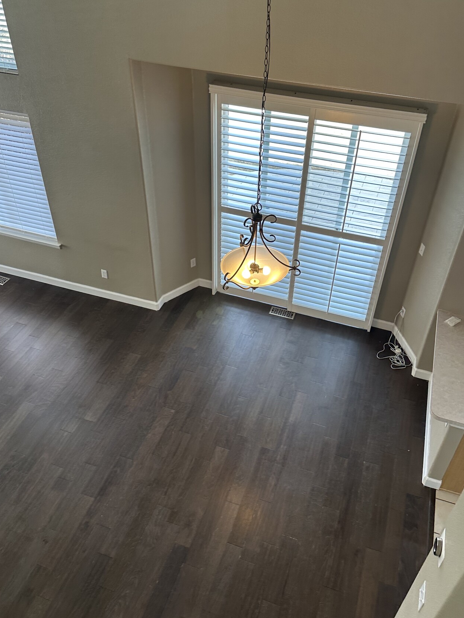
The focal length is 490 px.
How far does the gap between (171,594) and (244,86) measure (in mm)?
4607

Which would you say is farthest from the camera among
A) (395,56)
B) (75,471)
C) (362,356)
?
(362,356)

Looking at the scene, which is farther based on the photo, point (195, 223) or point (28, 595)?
point (195, 223)

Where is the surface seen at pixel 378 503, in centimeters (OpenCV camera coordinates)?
(129, 171, 435)

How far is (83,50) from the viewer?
15.0ft

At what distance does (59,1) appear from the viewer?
171 inches

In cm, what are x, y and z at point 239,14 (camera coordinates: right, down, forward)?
(6, -233, 382)

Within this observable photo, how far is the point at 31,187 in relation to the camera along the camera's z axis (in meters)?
5.92

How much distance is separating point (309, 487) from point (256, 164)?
10.9 feet

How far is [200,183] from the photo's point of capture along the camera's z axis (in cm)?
586

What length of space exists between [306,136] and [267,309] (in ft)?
7.41

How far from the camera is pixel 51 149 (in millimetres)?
5390

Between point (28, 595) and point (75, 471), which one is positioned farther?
point (75, 471)

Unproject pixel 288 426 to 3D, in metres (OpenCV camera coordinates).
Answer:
(0.57, 1.18, 4.96)

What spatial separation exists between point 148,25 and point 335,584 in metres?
4.82

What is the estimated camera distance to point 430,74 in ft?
11.9

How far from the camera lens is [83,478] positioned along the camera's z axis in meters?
4.49

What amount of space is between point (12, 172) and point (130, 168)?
5.75 feet

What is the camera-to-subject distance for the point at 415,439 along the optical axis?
486 centimetres

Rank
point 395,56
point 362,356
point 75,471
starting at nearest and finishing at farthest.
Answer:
point 395,56 < point 75,471 < point 362,356

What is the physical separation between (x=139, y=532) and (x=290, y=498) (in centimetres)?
131

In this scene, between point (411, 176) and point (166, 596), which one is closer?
point (166, 596)

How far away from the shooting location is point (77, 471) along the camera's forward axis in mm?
4546
